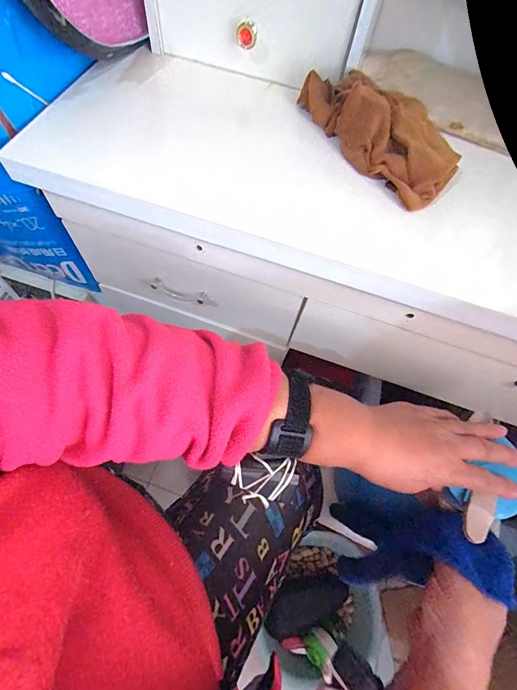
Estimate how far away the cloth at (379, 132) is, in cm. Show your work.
Opposite edges: (306, 75), (448, 184)
True size: about 18.3 cm
Size in the image = sqrt((448 - 306)^2 + (184 - 75)^2) = 179 px
Focal length: about 330 px
Distance from the camera = focal length * true size / size in the image = 330 * 18.3 / 179 = 33.7 cm
